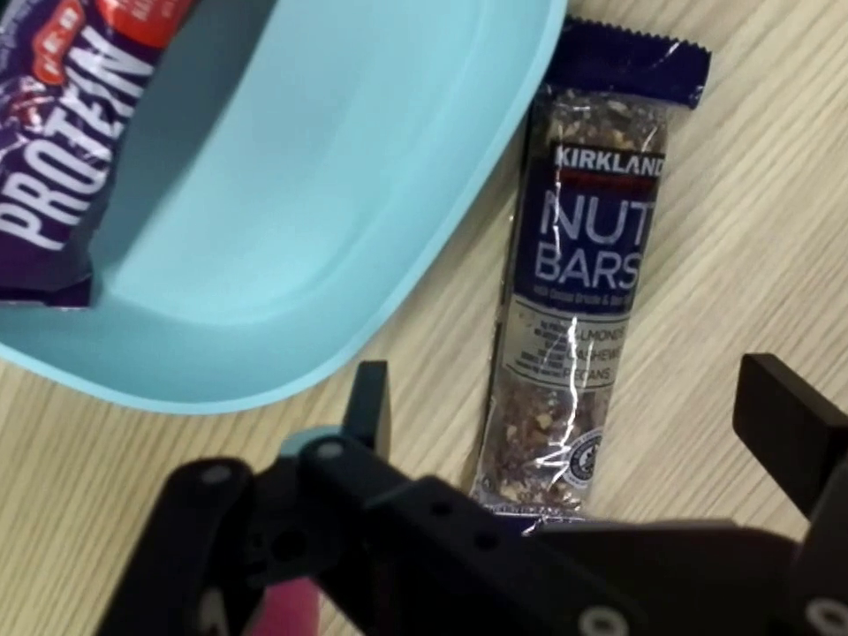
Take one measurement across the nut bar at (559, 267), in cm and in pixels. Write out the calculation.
True size ~ 3.7 cm
Endpoints: (509, 253), (635, 289)
Apparent size = sqrt((635 - 509)**2 + (289 - 253)**2) = 131 px
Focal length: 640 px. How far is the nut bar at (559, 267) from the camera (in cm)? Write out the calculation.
Distance = focal length * true size / apparent size = 640 * 3.7 / 131 = 18.1 cm
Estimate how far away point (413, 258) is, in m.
0.162
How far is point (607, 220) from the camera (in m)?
0.172
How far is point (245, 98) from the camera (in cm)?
17.7
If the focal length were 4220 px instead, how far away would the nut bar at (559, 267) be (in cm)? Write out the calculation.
Distance = focal length * true size / apparent size = 4220 * 3.7 / 131 = 119.2 cm
